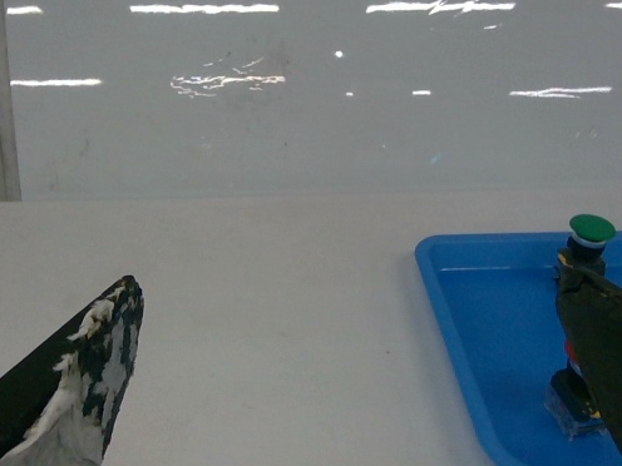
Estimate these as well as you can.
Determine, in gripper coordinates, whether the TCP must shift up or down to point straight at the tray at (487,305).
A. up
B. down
B
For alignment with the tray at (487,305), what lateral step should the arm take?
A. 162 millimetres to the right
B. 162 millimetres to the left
A
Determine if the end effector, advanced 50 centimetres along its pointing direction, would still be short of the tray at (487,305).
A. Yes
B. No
B
